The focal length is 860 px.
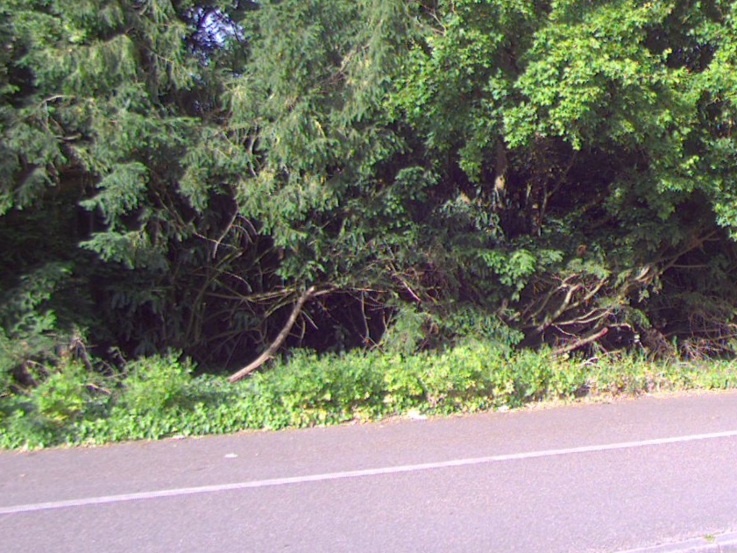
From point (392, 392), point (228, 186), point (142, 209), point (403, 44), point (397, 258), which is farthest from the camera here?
point (397, 258)

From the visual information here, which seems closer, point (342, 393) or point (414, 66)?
point (342, 393)

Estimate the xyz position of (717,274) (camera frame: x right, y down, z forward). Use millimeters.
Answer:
(5604, -17, 13236)

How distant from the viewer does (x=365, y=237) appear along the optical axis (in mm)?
11623

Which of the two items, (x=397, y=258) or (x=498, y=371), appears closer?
(x=498, y=371)

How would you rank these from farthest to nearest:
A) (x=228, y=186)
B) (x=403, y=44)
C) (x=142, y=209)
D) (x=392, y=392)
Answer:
(x=142, y=209) → (x=228, y=186) → (x=392, y=392) → (x=403, y=44)

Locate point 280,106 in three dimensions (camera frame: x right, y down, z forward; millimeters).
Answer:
(-814, -1579, 8505)

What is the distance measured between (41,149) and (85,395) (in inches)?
104

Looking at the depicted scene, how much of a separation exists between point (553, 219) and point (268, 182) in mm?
5958

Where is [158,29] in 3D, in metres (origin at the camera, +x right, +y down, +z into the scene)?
(-2.27, -2.62, 9.91)

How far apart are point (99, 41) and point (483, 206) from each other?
21.9 ft

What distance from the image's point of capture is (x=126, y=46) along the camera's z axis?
31.4 ft

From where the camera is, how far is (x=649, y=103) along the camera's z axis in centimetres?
896

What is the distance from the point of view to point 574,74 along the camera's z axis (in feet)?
27.7

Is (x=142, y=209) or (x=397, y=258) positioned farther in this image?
(x=397, y=258)

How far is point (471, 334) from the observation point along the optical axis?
951 cm

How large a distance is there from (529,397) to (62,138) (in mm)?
5471

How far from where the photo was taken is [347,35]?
882 centimetres

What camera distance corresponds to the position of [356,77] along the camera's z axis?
27.7ft

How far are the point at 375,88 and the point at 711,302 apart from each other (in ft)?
20.8

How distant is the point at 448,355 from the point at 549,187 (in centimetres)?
650

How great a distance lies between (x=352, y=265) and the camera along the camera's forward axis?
430 inches

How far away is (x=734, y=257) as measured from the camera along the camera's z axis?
1433 centimetres
